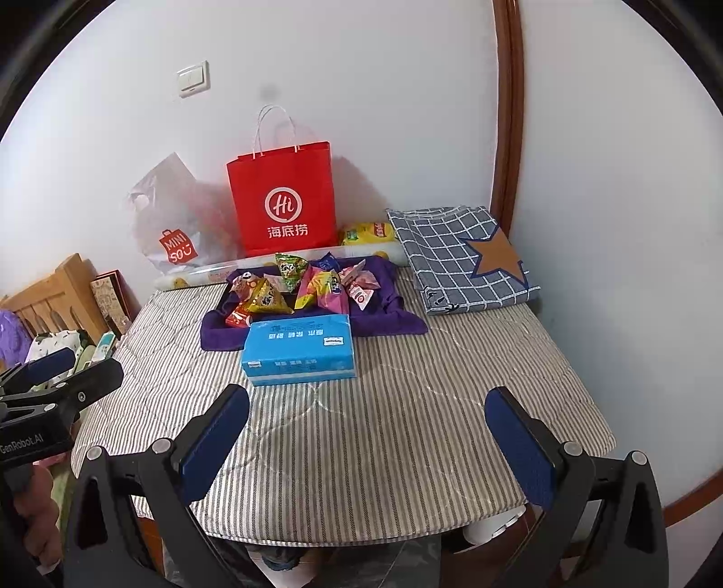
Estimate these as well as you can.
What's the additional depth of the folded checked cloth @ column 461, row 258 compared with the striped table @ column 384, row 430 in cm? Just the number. 25.1
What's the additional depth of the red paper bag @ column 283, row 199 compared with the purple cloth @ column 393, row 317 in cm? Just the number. 11.4
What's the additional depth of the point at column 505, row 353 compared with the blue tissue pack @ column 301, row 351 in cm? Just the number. 5.9
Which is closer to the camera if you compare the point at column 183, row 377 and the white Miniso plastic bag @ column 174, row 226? point at column 183, row 377
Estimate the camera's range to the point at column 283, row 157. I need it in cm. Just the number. 49.6
